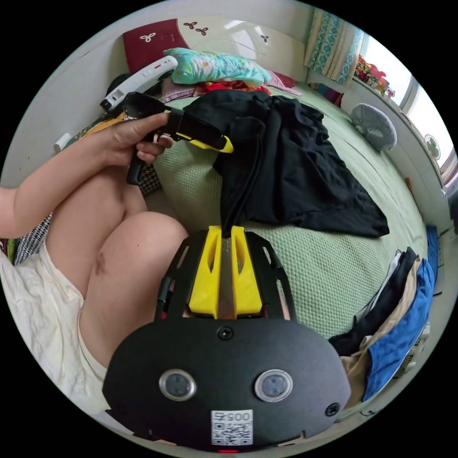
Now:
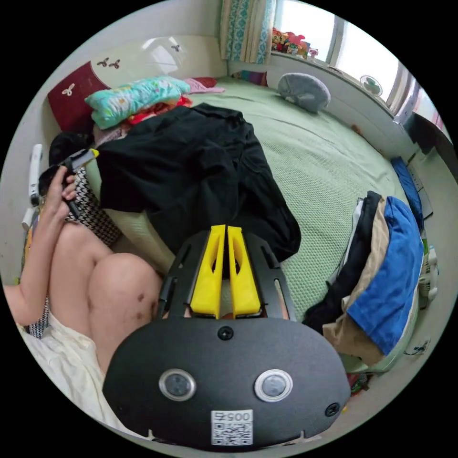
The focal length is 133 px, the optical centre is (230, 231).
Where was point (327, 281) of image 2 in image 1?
[355, 316]
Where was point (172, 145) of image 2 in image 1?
[256, 120]
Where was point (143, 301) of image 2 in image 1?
hidden
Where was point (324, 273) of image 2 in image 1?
[355, 307]
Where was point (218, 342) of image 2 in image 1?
on the gripper
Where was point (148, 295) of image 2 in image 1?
hidden
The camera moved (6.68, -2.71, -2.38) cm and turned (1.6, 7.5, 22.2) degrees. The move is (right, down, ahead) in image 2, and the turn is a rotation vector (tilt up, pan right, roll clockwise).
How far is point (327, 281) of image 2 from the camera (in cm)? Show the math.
Same point in image 1: (355, 316)
Lens distortion: too large to triangulate
Depth by eye ≈ 19.3 cm
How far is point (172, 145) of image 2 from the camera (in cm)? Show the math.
Same point in image 1: (256, 120)
Lens distortion: too large to triangulate
Depth by eye ≈ 24.5 cm
